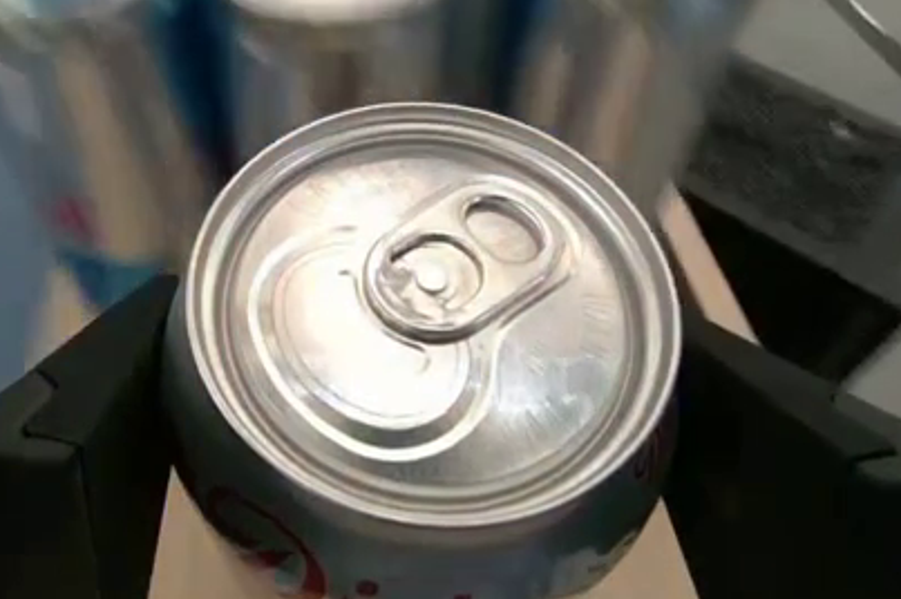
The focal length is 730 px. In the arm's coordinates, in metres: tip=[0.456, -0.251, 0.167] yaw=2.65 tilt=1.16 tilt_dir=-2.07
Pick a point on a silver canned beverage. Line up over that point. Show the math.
Silver canned beverage: at (428, 329)
Where the gripper would land: (419, 331)
Offset right in the image ≈ -0.002 m
Offset up in the image ≈ -0.017 m
Image right, in the arm's axes = (cos(yaw), sin(yaw)) = (cos(2.65), sin(2.65)) = (-0.882, 0.472)
Image up, in the arm's axes = (-sin(yaw), cos(yaw)) = (-0.472, -0.882)
Move = offset right × image right + offset up × image up = -0.002 × (-0.882, 0.472) + (-0.017) × (-0.472, -0.882) = (0.010, 0.014) m
Goal = tip + move = (0.456, -0.251) + (0.010, 0.014) = (0.466, -0.237) m
Length of the move = √(0.010² + 0.014²) = 0.017 m
Lined up to begin with (within 0.02 m)? 0.017 < 0.02, so yes
